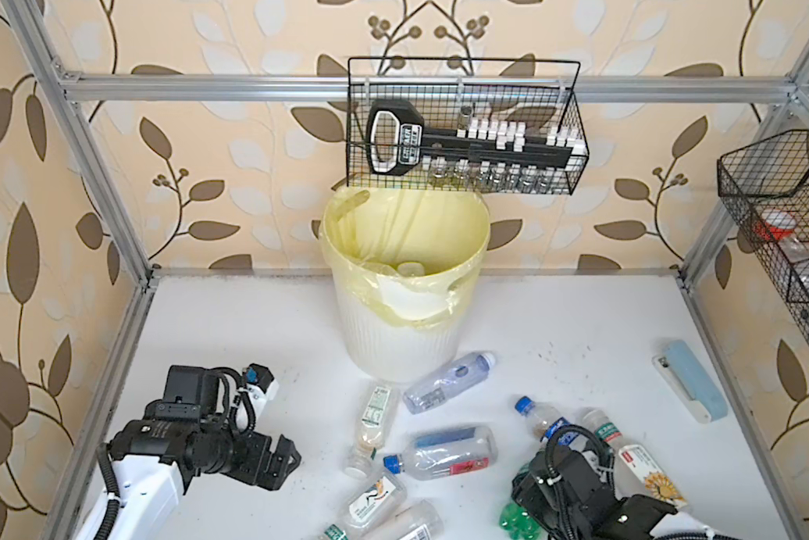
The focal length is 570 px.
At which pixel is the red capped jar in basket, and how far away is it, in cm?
(778, 224), 82.0 cm
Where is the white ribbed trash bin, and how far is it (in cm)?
(397, 326), 88.0 cm
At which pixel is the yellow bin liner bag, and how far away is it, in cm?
(413, 256), 108.3 cm
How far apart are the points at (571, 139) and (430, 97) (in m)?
0.238
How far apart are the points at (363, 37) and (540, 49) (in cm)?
27.6
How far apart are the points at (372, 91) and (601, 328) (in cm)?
62.5
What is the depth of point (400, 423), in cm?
100.2
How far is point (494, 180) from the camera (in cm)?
89.0
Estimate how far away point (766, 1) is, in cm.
84.4
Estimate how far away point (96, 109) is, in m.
0.986
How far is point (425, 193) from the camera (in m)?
0.994
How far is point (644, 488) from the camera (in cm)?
85.3
